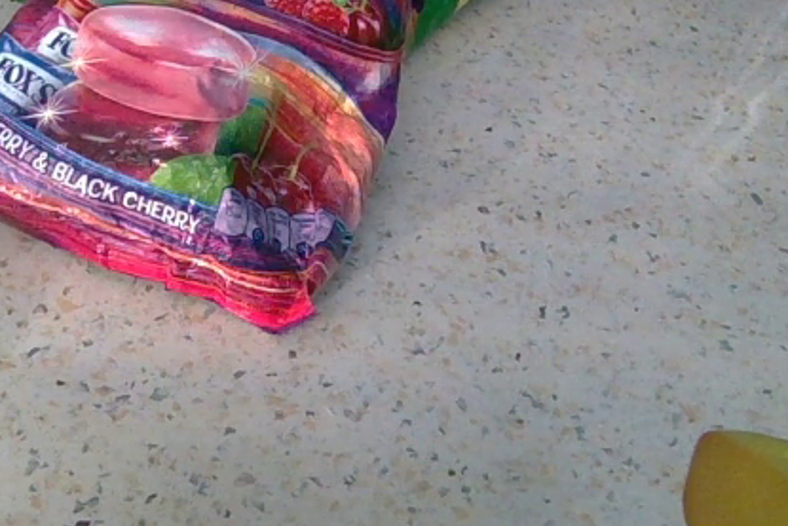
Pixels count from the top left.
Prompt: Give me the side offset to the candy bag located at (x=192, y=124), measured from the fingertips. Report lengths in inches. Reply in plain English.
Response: Compared with the fingertips, the candy bag located at (x=192, y=124) sits off to the side by 1 inch left.

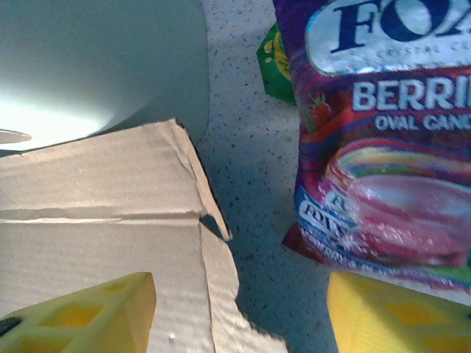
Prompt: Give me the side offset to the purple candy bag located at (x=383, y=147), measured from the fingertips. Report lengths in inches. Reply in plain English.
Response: Compared with the fingertips, the purple candy bag located at (x=383, y=147) sits off to the side by 2 inches right.

